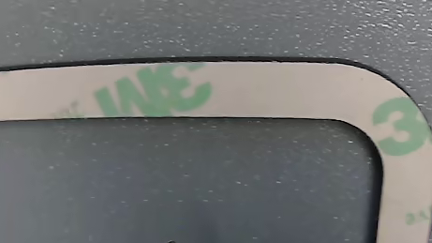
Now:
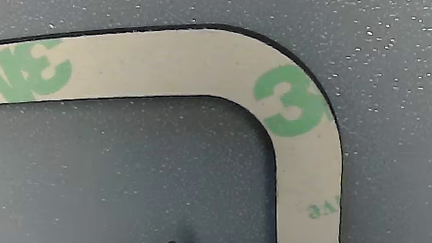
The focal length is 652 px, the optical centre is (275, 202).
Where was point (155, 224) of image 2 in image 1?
[267, 228]
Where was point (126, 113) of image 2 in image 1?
[252, 131]
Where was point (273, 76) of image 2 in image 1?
[389, 106]
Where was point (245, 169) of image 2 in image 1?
[352, 182]
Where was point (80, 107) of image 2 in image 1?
[208, 123]
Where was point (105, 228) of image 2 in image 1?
[220, 232]
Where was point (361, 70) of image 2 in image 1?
out of view
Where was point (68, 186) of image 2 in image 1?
[189, 193]
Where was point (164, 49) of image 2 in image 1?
[299, 78]
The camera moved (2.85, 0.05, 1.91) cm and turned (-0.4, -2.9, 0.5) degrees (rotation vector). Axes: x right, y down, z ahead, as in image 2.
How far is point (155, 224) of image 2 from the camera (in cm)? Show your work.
Same point in image 1: (267, 228)
Lens distortion: small
With the camera's turn undone = (267, 228) rotated by (0.4, 2.9, -0.5) degrees = (300, 223)
Parallax in x = 300 - 155 = 145 px
Pixels from centre = 300 - 275 = 25 px
Depth = (focal length * move right - pixels from centre * move ahead) / parallax = (652 * 2.85 - 25 * 1.91) / 145 = (1858.2 - 47.75) / 145 = 1810.45 / 145 = 12.5 cm
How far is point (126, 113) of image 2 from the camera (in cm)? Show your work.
Same point in image 1: (252, 131)
Lens distortion: too large to triangulate
Depth by eye: about 11.3 cm
